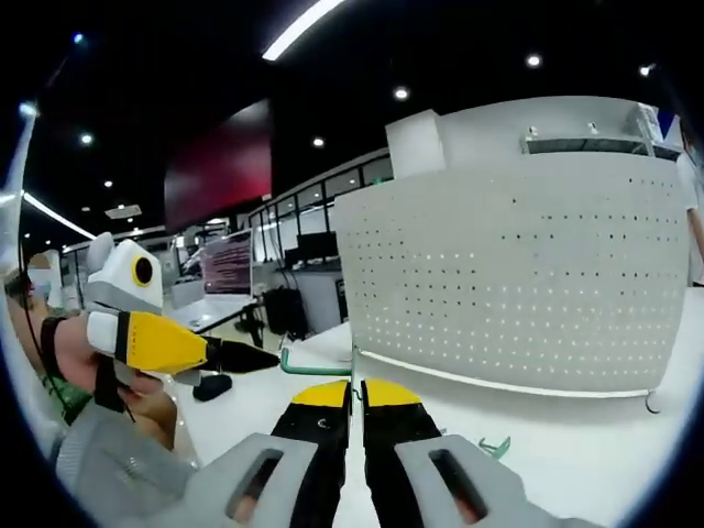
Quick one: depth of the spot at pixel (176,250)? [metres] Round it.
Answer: 4.48m or so.
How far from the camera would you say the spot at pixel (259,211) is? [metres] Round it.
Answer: The spot at pixel (259,211) sits about 6.10m away.
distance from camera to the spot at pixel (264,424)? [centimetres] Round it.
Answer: That's 30cm.
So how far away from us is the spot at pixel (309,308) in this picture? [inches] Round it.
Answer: I'd estimate 101in.
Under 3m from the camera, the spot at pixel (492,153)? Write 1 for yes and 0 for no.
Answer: 1
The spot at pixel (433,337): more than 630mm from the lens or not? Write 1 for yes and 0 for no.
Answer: 0
